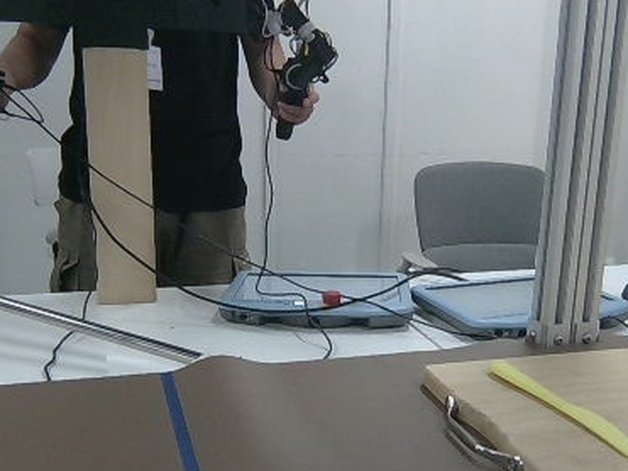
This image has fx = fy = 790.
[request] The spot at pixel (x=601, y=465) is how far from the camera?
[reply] Maybe 499 mm.
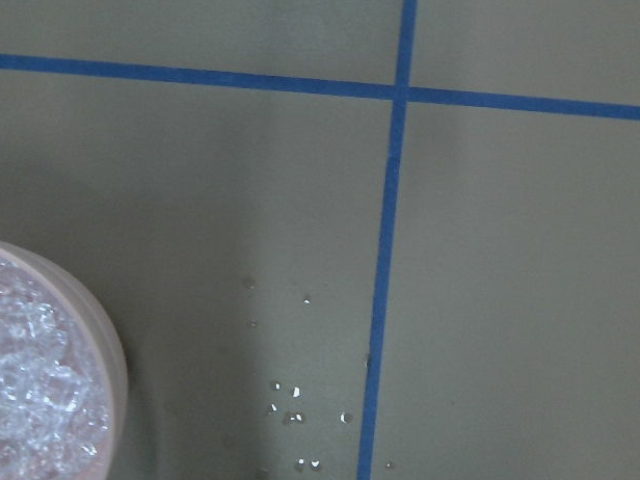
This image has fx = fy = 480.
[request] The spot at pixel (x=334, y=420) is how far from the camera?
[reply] Maybe 353 mm.
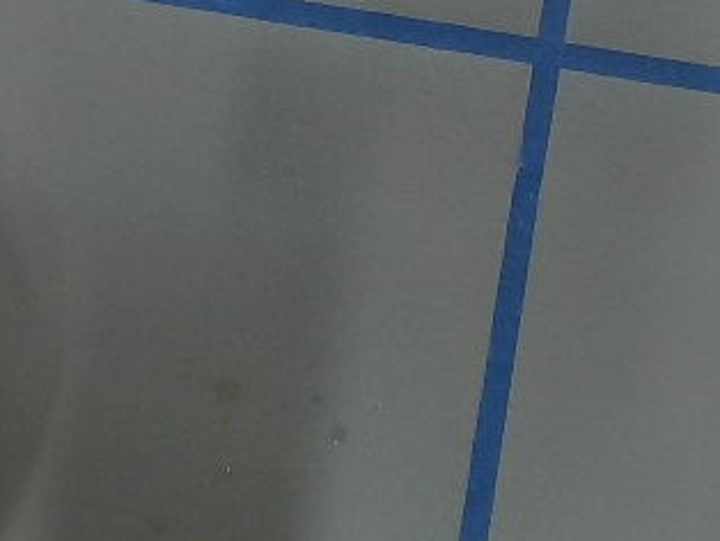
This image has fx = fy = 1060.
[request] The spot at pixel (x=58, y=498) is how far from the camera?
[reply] Maybe 389 mm.
